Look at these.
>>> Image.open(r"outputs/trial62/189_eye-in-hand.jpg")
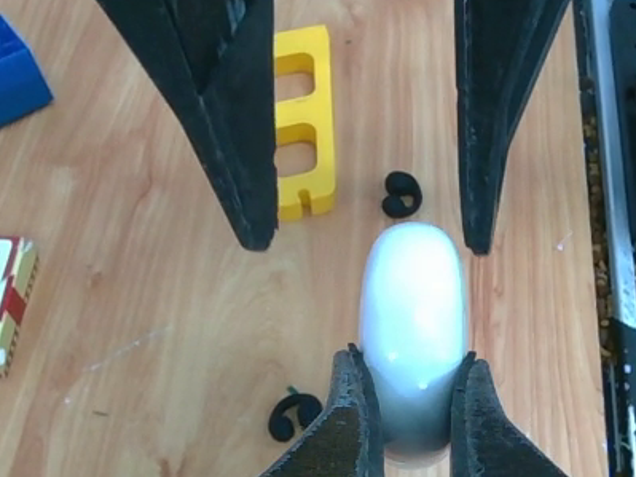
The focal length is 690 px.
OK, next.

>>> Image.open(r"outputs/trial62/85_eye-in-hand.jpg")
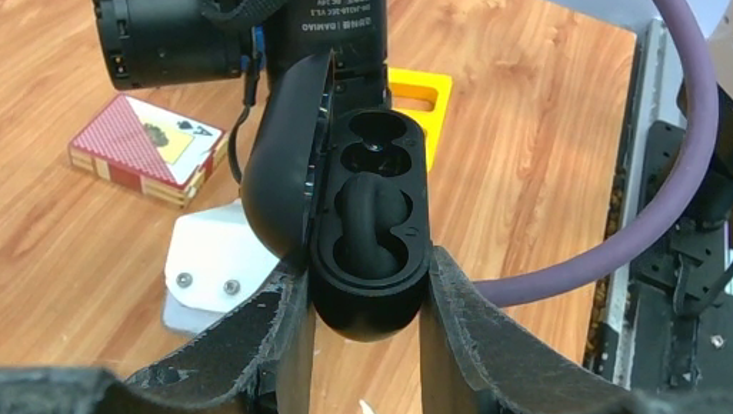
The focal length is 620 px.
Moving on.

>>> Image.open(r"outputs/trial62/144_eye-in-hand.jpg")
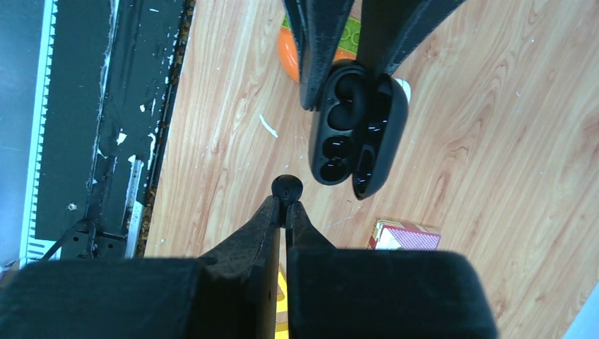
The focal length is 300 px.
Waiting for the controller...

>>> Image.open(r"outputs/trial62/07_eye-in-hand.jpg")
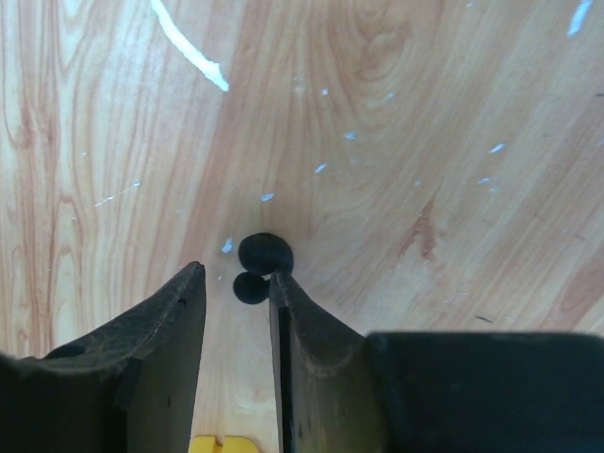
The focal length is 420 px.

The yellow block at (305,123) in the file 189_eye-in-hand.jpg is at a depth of 40.2 centimetres.
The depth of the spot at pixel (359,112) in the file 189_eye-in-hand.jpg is 42.5 centimetres.
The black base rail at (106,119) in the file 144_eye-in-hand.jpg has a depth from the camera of 34.2 centimetres.
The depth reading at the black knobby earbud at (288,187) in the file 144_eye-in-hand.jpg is 14.5 centimetres.
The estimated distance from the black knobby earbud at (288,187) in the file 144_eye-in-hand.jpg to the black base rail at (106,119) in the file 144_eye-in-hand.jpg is 29.6 centimetres.
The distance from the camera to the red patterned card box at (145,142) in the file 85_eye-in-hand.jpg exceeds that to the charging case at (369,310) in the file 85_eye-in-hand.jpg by 32.1 centimetres.
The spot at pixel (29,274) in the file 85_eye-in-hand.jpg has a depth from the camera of 38.1 centimetres.
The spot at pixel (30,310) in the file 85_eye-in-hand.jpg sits 36.8 centimetres from the camera.
